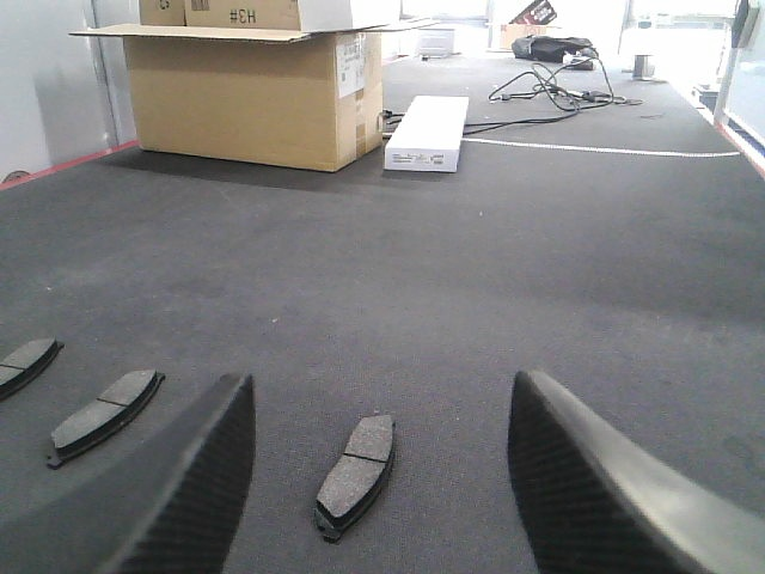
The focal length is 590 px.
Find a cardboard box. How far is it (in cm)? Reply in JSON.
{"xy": [261, 96], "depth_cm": 110.7}
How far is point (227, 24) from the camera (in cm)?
111.3
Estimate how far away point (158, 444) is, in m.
0.097
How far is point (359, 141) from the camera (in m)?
1.204
